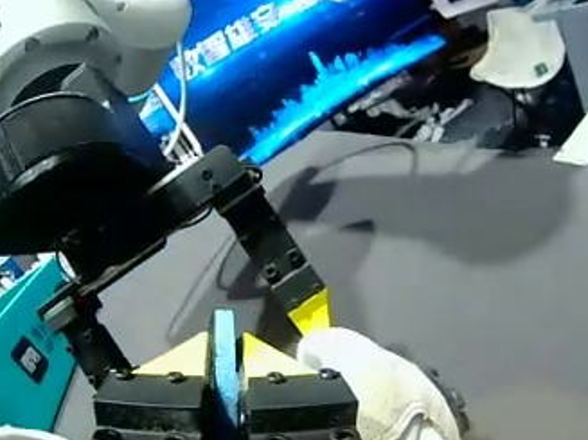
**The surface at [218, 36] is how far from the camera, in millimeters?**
2001

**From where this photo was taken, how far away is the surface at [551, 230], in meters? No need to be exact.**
0.24

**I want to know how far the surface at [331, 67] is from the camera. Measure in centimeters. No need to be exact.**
228

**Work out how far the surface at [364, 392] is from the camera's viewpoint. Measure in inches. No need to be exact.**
4

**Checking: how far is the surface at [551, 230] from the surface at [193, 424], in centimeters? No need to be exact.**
28

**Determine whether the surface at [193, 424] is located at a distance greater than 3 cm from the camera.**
Yes.

